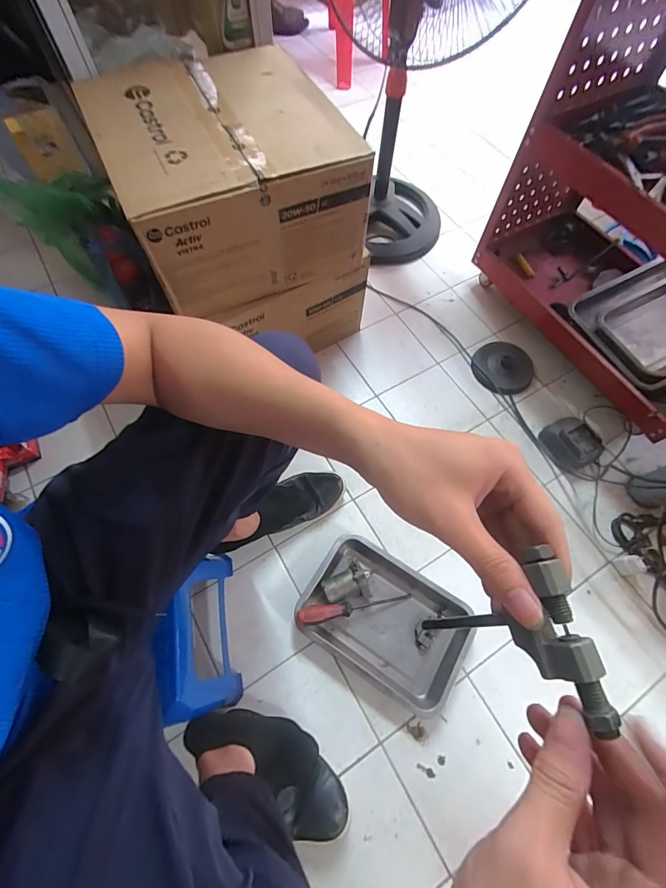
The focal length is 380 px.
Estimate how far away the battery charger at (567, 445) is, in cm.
89.8
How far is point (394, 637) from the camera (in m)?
0.709
